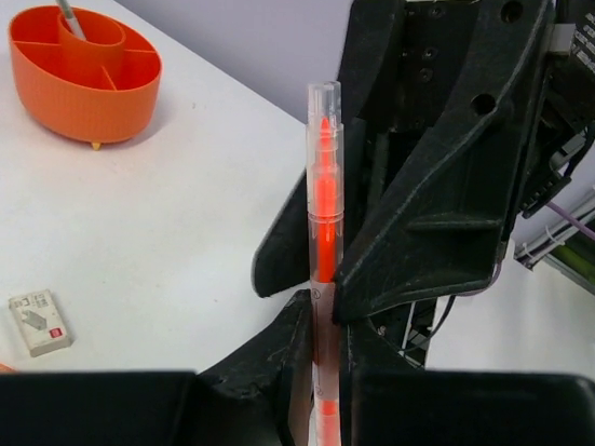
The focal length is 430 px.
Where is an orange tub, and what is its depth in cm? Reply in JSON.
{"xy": [90, 91], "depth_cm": 43.8}
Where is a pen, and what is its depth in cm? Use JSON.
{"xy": [325, 129], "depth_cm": 10.4}
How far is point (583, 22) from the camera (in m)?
0.19
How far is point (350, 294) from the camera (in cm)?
11.5
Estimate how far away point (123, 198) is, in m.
0.49
